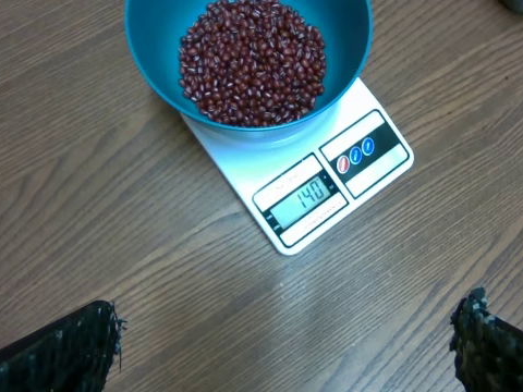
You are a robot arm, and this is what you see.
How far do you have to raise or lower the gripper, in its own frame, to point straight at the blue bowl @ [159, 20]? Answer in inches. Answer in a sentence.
The up/down offset of the blue bowl @ [159, 20] from the tool axis, in gripper coordinates, is 3 inches up.

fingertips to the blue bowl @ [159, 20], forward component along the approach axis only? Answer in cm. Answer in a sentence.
Ignoring sideways offset, the blue bowl @ [159, 20] is ahead of the fingertips along the gripper's pointing direction by 22 centimeters.

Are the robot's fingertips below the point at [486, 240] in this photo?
Yes.

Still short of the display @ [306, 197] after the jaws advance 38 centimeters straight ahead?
no

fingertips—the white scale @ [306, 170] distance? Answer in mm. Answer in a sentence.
The white scale @ [306, 170] sits 218 millimeters from the gripper's fingertips.

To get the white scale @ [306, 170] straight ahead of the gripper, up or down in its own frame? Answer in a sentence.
In the gripper's own frame, pointing straight at the white scale @ [306, 170] requires the gripper to move down.

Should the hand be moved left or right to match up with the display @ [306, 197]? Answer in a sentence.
Relative to the gripper, the display @ [306, 197] is on the right.

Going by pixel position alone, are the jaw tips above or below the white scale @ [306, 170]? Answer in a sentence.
In the image, the jaw tips are below the white scale @ [306, 170].

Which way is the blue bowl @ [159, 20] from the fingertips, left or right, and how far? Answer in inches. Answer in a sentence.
The TCP must translate sideways to align with the blue bowl @ [159, 20], by 4 inches to the left.

